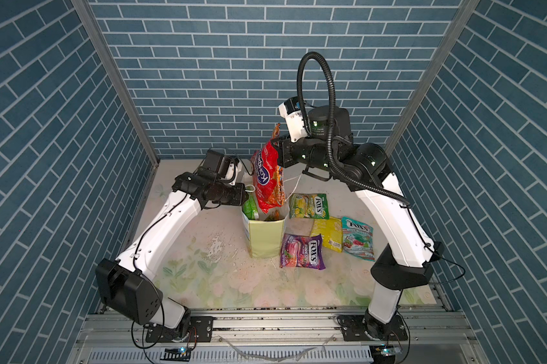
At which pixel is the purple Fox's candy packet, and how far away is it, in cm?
(296, 251), 88.0 cm
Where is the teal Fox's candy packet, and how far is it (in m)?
(358, 243), 0.895 m
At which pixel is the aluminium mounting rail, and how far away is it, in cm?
(242, 339), 74.5 cm
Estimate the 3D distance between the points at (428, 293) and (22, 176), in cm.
125.1
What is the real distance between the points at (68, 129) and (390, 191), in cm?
85.7
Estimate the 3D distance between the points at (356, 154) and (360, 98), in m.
0.696
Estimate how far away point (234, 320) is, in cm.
78.7
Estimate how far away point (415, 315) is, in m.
0.790
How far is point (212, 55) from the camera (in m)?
0.867
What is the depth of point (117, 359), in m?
0.707
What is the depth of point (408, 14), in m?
0.776
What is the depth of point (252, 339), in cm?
74.5
